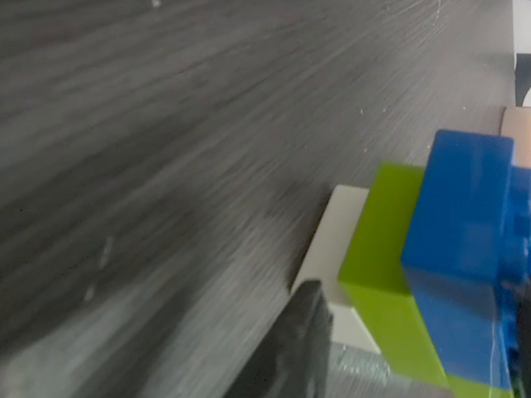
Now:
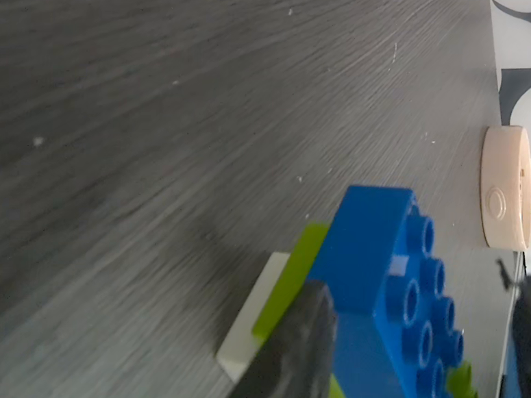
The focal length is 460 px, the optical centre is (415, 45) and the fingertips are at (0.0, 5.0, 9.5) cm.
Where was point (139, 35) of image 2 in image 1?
out of view
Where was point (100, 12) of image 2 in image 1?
out of view
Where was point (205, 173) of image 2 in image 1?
[288, 81]
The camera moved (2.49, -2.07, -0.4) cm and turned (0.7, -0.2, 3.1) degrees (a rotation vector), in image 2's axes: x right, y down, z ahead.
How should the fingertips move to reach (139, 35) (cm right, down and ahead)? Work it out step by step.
In image 1: out of view, so can't triangulate
Depth by eye ≈ 10.8 cm
Right of the camera = (x - centre x) · depth / focal length = (139 - 415) · 10.8 / 460 = -6.5 cm
Down from the camera = (y - centre y) · depth / focal length = (35 - 45) · 10.8 / 460 = -0.2 cm
Offset = (right, down, depth) - fingertips = (-6.5, -0.2, 10.8) - (0.0, 5.0, 9.5) = (-6.5, -5.2, 1.3) cm
Between the fingers? no
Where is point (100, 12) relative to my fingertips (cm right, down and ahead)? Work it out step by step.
In image 1: out of view, so can't triangulate
Depth by eye ≈ 10.0 cm
Right of the camera = (x - centre x) · depth / focal length = (100 - 415) · 10.0 / 460 = -6.8 cm
Down from the camera = (y - centre y) · depth / focal length = (12 - 45) · 10.0 / 460 = -0.7 cm
Offset = (right, down, depth) - fingertips = (-6.8, -0.7, 10.0) - (0.0, 5.0, 9.5) = (-6.8, -5.7, 0.5) cm
Between the fingers? no
